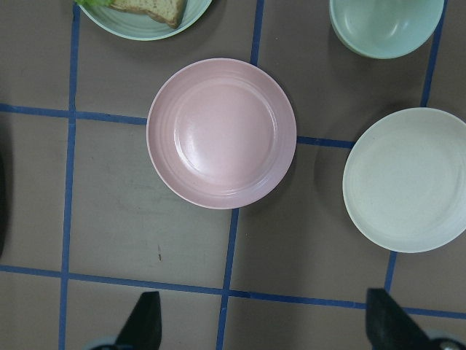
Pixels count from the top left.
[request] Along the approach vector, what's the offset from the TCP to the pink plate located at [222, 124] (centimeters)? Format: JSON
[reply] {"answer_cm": 32.5}
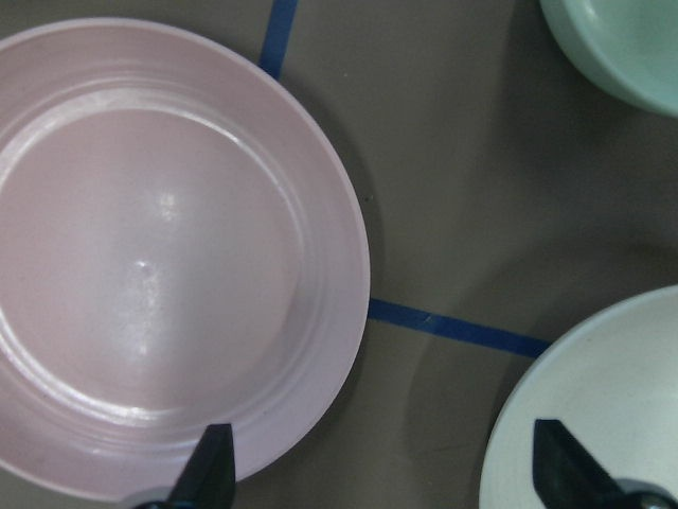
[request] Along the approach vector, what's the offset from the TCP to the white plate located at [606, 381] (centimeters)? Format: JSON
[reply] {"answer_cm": 7.6}
